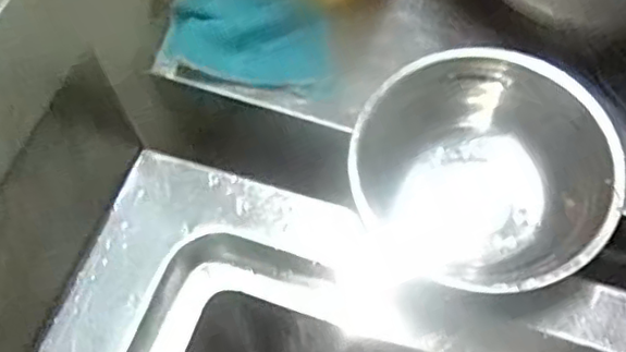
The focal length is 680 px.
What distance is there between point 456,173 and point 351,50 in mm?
126

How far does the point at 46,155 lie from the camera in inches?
14.16

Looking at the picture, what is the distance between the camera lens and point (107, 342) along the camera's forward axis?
0.408 meters

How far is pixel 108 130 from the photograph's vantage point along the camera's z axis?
41.4cm

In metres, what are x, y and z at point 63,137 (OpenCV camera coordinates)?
(-0.134, -0.021, 0.371)

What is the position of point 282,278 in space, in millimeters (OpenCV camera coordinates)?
(-19, 63, 427)

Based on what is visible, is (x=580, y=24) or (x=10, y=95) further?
(x=580, y=24)

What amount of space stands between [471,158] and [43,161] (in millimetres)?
246

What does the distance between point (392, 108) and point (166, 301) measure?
183mm

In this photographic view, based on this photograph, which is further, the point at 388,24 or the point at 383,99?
the point at 388,24

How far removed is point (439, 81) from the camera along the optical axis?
41.8 cm

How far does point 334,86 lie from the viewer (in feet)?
1.556

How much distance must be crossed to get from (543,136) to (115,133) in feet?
0.852

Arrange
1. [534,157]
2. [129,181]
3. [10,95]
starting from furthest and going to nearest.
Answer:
[129,181], [534,157], [10,95]

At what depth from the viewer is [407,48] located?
0.491 m

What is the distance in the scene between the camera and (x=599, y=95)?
1.506 ft

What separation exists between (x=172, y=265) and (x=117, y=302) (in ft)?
0.128

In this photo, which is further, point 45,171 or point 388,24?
point 388,24

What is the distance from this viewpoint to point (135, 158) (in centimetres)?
45.8

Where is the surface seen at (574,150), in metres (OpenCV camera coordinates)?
(0.152, -0.015, 0.395)

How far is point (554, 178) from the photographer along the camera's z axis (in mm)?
403

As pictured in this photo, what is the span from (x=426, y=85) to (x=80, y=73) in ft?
0.662

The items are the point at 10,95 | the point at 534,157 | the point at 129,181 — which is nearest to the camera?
the point at 10,95
